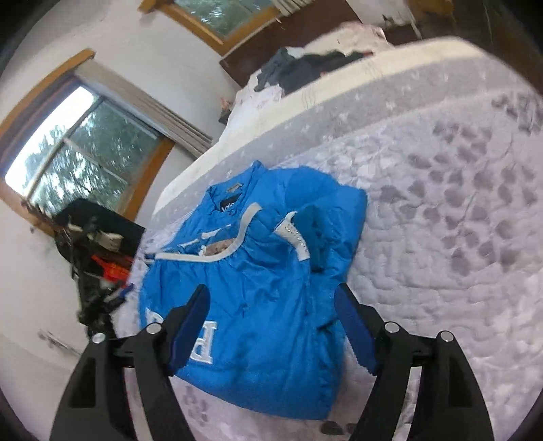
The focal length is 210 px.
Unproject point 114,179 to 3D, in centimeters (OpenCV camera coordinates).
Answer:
(-147.3, -49.3, 150.7)

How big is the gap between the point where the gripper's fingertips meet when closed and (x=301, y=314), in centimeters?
4.6

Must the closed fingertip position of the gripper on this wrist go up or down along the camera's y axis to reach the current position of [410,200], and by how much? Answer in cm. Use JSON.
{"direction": "up", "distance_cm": 7.0}

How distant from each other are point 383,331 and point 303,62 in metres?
0.800

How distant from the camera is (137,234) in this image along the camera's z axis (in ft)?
4.258

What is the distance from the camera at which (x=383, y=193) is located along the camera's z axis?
21.0cm

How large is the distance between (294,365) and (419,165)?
243mm

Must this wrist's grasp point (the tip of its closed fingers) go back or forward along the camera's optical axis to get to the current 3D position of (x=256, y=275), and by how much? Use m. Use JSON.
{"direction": "forward", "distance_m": 0.070}

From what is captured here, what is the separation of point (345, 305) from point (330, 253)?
90 mm

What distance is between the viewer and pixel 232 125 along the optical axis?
5.782 ft

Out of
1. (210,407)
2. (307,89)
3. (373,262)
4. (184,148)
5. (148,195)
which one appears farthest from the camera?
(184,148)

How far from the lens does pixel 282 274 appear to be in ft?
0.596

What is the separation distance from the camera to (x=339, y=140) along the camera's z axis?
0.292m

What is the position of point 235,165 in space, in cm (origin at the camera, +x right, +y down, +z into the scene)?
(-9.0, -16.5, 49.4)

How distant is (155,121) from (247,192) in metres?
2.039

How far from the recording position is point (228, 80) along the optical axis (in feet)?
7.317

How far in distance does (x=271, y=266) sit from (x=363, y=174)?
164 mm

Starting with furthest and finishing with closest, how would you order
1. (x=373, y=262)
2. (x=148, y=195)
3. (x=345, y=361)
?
(x=148, y=195) > (x=373, y=262) > (x=345, y=361)

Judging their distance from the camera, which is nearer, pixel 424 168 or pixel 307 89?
pixel 424 168

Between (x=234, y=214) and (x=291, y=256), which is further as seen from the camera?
(x=234, y=214)

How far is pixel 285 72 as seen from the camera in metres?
0.588

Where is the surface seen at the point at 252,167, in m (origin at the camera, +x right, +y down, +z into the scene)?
(-0.038, -0.127, 0.398)

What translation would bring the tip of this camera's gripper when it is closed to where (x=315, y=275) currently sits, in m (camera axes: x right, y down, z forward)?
(0.039, 0.003, 0.056)

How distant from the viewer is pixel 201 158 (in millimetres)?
787

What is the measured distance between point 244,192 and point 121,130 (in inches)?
85.69

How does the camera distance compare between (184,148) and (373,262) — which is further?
(184,148)

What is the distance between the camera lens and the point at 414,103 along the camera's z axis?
0.216 metres
